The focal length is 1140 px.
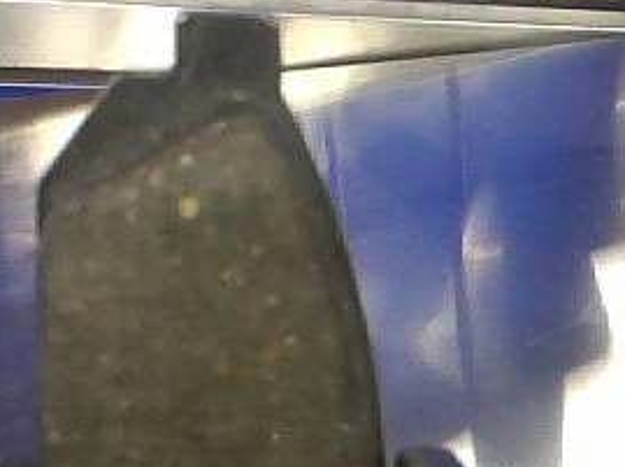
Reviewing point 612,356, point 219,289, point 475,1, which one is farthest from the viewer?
point 475,1

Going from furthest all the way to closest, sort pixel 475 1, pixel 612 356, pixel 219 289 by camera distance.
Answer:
pixel 475 1 > pixel 612 356 > pixel 219 289

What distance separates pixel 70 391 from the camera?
0.10m

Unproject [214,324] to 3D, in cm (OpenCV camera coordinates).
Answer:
(-0.9, 0.8, 10.4)

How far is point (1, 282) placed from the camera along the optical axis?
0.49 m

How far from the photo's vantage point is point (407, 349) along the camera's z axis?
0.47 m

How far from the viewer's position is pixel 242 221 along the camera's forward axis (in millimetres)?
102

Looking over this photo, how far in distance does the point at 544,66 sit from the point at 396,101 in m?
0.11

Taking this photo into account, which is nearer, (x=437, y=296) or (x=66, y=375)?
(x=66, y=375)

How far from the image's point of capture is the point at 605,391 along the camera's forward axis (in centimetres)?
46.3

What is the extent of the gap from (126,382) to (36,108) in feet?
1.77

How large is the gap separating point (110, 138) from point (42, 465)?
1.30 inches

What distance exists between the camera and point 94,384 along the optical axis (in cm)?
10.4

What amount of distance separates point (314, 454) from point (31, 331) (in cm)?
38.0

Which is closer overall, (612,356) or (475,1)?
(612,356)

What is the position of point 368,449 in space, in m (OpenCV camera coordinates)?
(0.005, 0.021, 0.110)

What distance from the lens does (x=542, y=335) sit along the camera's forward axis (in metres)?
0.49

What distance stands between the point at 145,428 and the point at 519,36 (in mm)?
664

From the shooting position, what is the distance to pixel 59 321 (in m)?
0.10

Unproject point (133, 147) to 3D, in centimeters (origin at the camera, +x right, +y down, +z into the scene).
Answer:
(-1.6, -0.8, 10.3)

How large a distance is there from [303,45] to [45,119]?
162 millimetres

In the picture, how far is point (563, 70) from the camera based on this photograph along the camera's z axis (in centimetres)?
70.6

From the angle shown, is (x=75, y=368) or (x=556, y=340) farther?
(x=556, y=340)
